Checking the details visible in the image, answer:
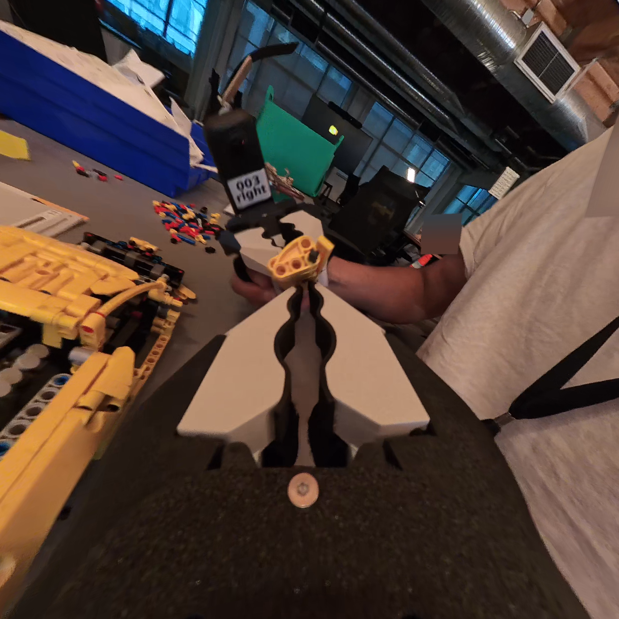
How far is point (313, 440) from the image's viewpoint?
21.6cm

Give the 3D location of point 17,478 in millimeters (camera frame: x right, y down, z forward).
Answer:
(-99, 57, 88)

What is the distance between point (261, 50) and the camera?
1.201 m

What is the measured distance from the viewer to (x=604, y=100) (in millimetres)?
3108

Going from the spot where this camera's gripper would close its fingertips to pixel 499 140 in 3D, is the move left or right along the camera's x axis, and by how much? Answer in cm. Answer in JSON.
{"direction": "right", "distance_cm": 342.7}

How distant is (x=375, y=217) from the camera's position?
1257mm

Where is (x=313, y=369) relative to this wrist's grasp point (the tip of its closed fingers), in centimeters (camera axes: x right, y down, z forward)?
(0.5, 8.1, 13.5)

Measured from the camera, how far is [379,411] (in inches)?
2.69

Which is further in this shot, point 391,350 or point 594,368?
point 594,368

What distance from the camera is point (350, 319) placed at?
104 mm

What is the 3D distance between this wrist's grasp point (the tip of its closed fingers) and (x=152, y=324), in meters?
0.142

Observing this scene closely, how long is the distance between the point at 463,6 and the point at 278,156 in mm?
2993

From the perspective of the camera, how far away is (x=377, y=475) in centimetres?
5.2

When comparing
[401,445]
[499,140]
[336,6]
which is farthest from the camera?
[499,140]

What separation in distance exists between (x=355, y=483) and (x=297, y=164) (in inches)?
57.17

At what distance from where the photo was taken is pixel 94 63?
17.25 inches

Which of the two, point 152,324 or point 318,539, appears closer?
point 318,539

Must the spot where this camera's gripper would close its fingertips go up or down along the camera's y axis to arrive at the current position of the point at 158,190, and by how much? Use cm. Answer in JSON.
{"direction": "up", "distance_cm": 18.9}

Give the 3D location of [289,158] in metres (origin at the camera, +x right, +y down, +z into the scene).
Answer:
(-0.099, -0.745, 1.278)

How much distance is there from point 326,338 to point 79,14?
64.93 inches

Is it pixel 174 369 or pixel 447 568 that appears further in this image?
pixel 174 369

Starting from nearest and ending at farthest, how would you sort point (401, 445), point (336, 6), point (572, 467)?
point (401, 445) < point (572, 467) < point (336, 6)

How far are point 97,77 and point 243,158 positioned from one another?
404 millimetres

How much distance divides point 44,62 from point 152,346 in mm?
438

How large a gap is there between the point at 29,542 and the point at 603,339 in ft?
1.123

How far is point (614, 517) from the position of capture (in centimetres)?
17.0

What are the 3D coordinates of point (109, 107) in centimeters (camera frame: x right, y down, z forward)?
(-28.6, -29.0, 37.3)
